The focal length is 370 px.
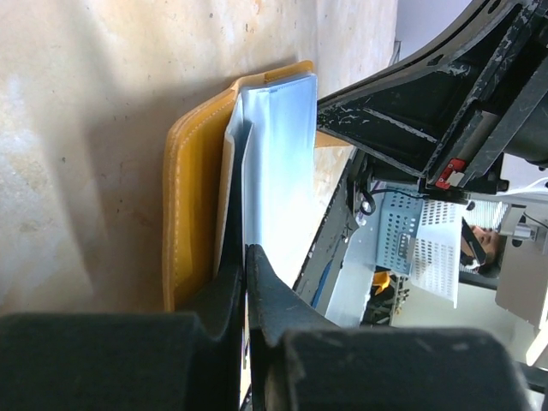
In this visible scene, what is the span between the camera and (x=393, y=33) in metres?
0.602

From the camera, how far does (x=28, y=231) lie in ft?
0.252

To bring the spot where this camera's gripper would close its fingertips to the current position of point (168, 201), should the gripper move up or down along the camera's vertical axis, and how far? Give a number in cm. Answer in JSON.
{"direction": "up", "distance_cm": 2.0}

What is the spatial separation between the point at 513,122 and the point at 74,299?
8.29 inches

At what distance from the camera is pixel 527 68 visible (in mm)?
186

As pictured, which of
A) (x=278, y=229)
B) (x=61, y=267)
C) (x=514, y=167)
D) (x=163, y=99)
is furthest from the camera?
(x=514, y=167)

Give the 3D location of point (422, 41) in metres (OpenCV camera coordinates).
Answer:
(0.266, -0.296, 0.683)

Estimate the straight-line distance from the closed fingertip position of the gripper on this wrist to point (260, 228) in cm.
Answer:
2.7

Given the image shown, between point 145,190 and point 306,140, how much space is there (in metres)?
0.115

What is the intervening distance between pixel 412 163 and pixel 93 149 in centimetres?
19.4

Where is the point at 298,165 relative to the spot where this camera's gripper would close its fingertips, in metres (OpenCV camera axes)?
(0.024, -0.041, 0.057)

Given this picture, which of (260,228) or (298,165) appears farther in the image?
(298,165)

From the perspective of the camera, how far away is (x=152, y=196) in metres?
0.115

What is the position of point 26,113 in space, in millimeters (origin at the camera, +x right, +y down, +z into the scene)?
(-51, -19, 72)

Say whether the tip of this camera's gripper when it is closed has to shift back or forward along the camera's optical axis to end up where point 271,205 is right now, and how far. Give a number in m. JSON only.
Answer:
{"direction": "forward", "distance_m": 0.037}

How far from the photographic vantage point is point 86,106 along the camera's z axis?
0.086m

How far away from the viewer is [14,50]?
0.068 m

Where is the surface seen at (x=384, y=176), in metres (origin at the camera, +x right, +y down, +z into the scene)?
(0.140, -0.037, 0.486)

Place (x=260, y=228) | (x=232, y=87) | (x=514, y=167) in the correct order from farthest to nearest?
(x=514, y=167) → (x=260, y=228) → (x=232, y=87)

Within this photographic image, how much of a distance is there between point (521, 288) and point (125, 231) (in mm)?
1186

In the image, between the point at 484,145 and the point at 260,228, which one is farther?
the point at 484,145

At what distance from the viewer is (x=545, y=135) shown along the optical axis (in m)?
0.202

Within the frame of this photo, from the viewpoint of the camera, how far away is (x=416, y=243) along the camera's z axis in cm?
85.2

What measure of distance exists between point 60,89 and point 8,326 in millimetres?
64

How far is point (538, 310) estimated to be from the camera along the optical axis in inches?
38.10

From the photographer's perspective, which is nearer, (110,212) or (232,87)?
(110,212)
